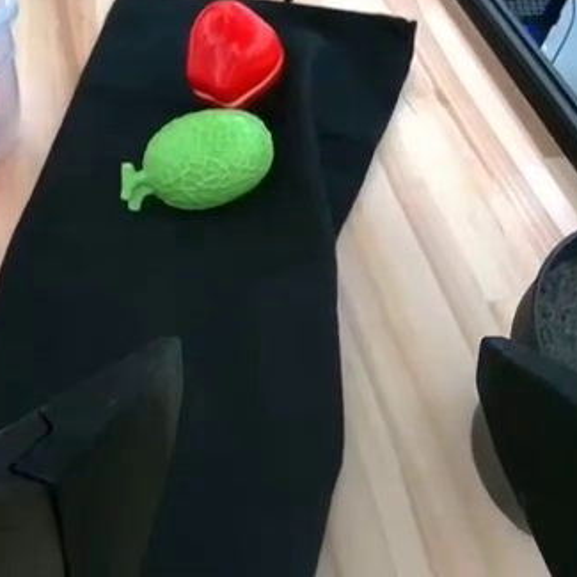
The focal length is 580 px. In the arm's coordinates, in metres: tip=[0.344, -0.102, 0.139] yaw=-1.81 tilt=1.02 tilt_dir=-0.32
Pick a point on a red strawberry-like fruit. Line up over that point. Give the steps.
Red strawberry-like fruit: pixel (237, 54)
Spot straight below the gripper: (266, 536)
Error right in the image ≈ -0.027 m
Error up in the image ≈ 0.251 m
Image right, in the arm's axes = (cos(yaw), sin(yaw)) = (cos(-1.81), sin(-1.81)) = (-0.237, -0.972)
Image up, in the arm's axes = (-sin(yaw), cos(yaw)) = (0.972, -0.237)
Move = error right * image right + error up * image up = -0.027 * (-0.237, -0.972) + 0.251 * (0.972, -0.237) = (0.250, -0.033) m
Target = tip + move = (0.344, -0.102) + (0.250, -0.033) = (0.594, -0.135) m
Distance to move = sqrt(0.250^2 + (-0.033)^2) = 0.252 m
Lined up before moving (within 0.02 m)? 0.252 >= 0.02, so no
